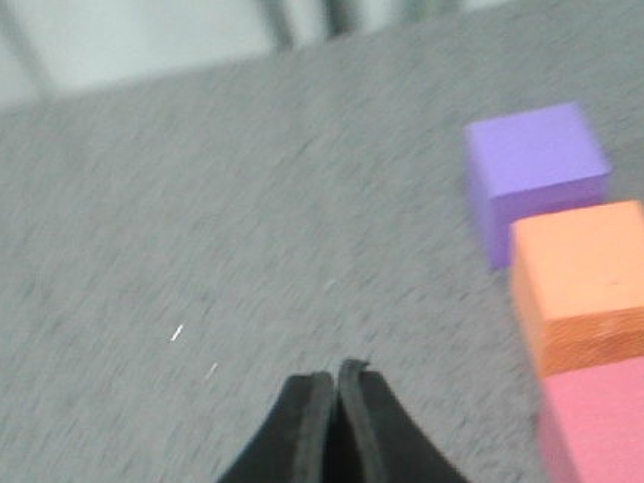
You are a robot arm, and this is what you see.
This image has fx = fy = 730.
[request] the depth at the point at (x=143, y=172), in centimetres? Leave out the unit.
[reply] 54.2
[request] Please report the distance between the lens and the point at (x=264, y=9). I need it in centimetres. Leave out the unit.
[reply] 59.9
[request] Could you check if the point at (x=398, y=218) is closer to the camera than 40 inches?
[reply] Yes.
